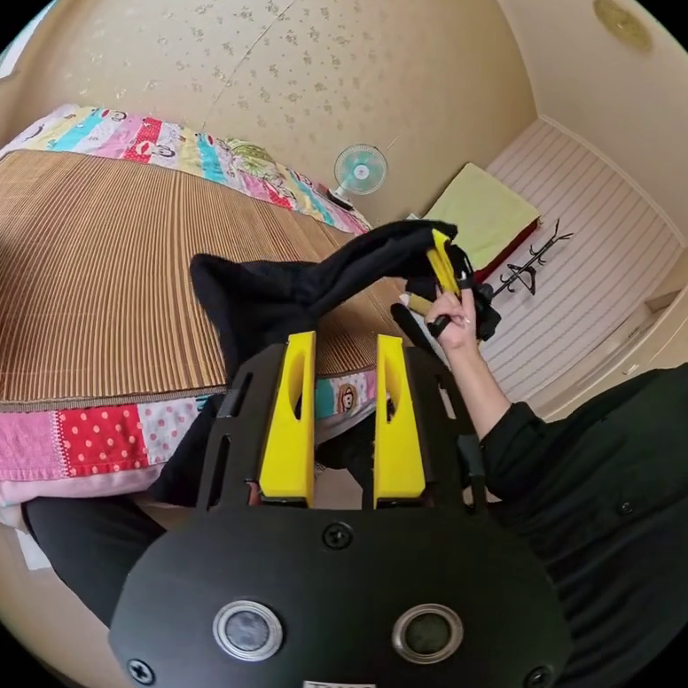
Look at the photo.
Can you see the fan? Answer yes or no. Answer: Yes.
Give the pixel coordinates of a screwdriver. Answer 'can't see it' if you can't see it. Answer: can't see it
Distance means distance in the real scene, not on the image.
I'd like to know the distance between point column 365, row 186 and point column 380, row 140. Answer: 0.47 m.
